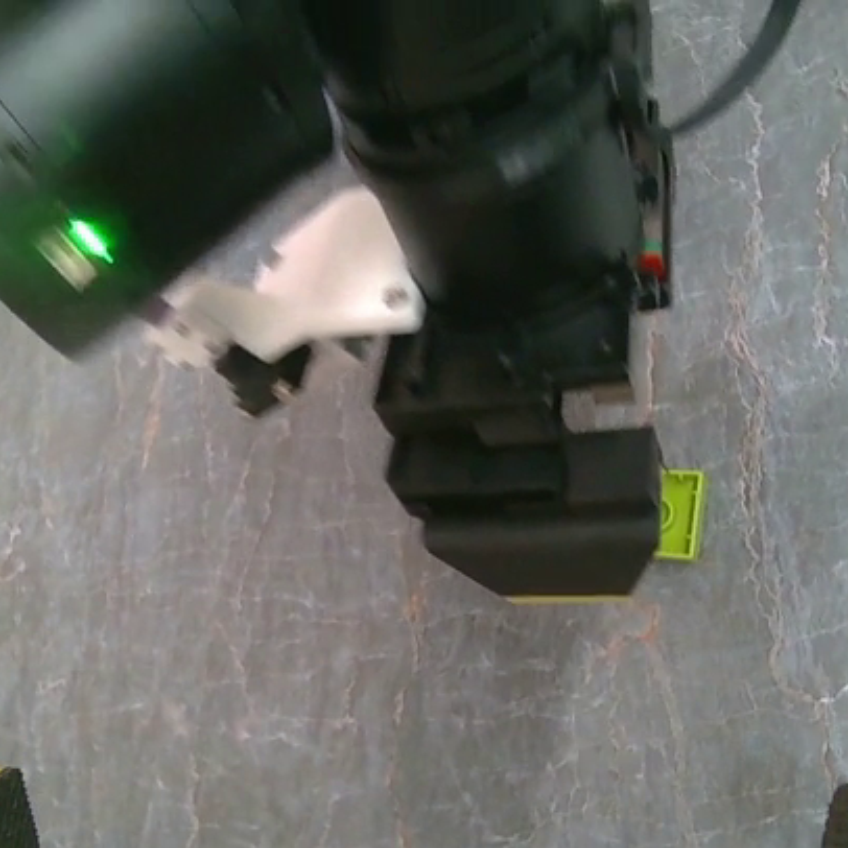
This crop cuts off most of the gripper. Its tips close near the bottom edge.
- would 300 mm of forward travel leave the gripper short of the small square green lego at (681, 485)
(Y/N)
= N
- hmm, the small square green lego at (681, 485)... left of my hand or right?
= right
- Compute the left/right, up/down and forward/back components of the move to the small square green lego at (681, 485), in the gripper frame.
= right 92 mm / down 53 mm / forward 206 mm
